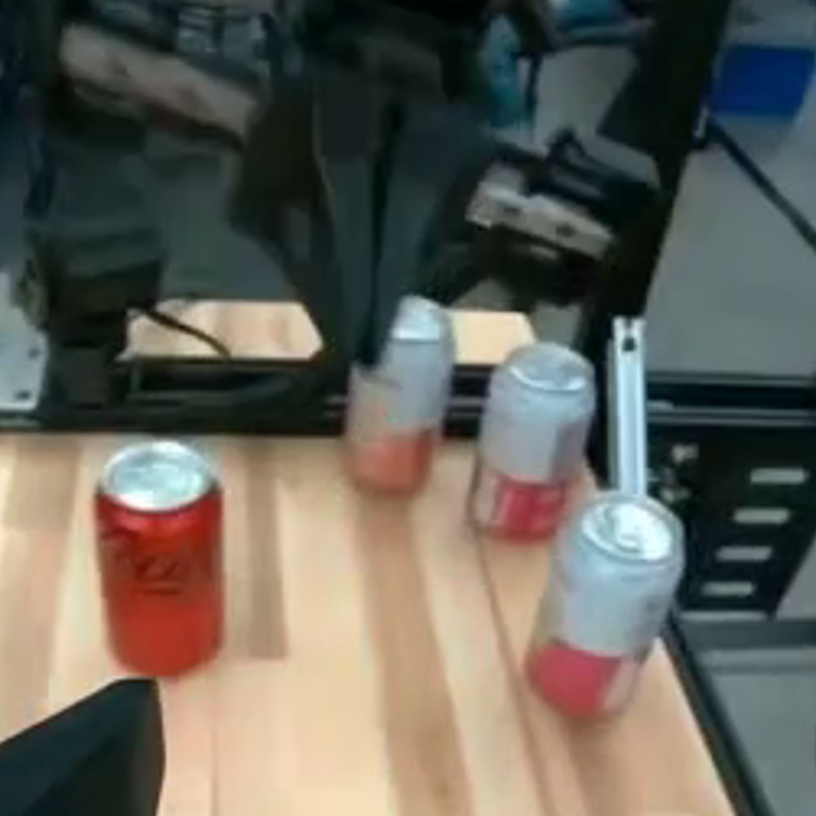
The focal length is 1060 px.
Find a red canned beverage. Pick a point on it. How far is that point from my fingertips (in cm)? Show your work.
Where the fingertips would meet: at (493, 727), depth ≈ 11.0 cm
Red canned beverage: at (541, 388), depth ≈ 66.7 cm
Forward = object depth - fingertip depth = 66.7 - 11.0 = 55.7 cm
Right of the fingertips ≈ 8.2 cm
Down from the fingertips ≈ -11.7 cm
Distance = sqrt(forward^2 + right^2 + down^2) = sqrt(55.7^2 + 8.2^2 + (-11.7)^2) = 57.5 cm
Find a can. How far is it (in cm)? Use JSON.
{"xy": [160, 482], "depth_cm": 52.7}
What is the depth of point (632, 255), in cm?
70.3
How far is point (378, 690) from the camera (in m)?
0.613
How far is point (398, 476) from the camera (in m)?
0.738
